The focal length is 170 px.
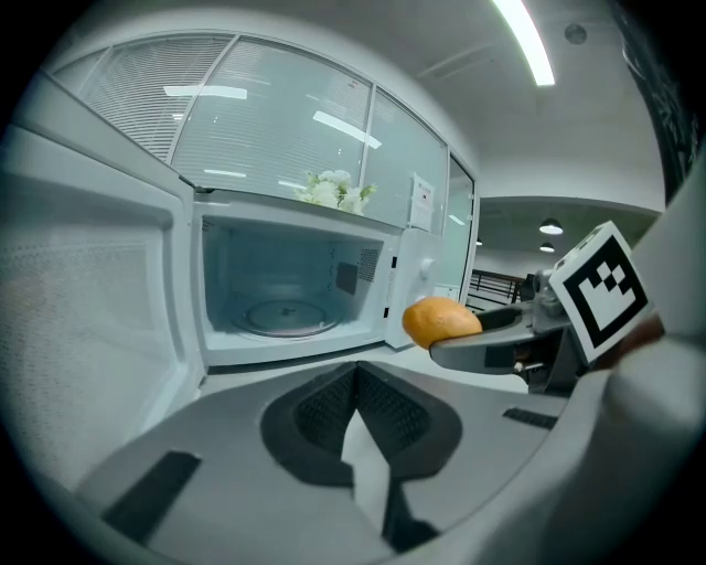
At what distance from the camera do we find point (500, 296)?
2475 millimetres

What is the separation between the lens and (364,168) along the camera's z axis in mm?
981

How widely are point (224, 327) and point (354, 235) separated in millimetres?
274

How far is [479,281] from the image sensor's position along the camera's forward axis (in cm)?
279.8

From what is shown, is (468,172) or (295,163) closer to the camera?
(295,163)

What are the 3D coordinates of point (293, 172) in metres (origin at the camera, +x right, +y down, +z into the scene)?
(-0.322, -0.584, 0.767)

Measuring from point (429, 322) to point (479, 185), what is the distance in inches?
123.45

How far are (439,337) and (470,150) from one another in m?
3.056

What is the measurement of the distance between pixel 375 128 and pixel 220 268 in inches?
52.81

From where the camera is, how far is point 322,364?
0.268 meters

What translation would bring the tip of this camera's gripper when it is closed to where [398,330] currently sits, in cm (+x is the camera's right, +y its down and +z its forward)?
(8.3, 4.7, 21.9)

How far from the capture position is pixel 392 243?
303 millimetres

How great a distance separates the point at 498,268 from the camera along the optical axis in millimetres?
2887

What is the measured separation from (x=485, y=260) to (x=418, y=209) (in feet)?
9.604

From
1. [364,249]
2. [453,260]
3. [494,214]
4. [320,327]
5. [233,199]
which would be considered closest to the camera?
[233,199]

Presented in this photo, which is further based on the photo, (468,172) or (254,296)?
(468,172)

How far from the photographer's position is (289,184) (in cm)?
77.3

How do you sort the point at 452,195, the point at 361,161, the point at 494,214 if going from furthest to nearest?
1. the point at 494,214
2. the point at 452,195
3. the point at 361,161

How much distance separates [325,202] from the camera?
0.967ft

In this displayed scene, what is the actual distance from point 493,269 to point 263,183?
4.117 meters

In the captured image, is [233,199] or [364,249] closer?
[233,199]

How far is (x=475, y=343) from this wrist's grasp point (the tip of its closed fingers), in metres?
0.089

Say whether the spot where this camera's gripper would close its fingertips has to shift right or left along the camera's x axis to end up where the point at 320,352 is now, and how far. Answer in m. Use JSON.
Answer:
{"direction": "left", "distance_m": 0.066}

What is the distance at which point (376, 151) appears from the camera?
1003 millimetres

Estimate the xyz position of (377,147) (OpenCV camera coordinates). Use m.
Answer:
(0.168, -0.969, 0.999)

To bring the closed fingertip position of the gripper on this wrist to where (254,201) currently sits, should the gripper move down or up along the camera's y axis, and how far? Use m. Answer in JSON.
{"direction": "up", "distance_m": 0.153}

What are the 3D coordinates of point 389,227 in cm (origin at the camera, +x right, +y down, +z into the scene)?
(6.5, -9.9, 29.3)
